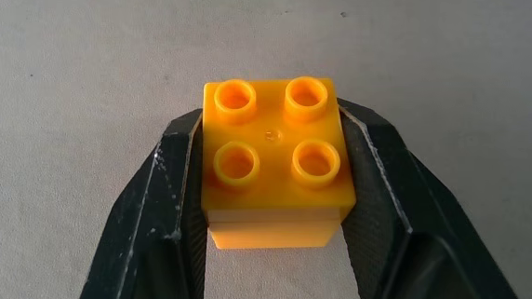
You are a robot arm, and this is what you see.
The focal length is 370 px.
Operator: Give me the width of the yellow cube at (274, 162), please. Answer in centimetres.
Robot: 3.1 cm
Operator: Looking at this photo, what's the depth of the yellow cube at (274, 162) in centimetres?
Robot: 8.0 cm
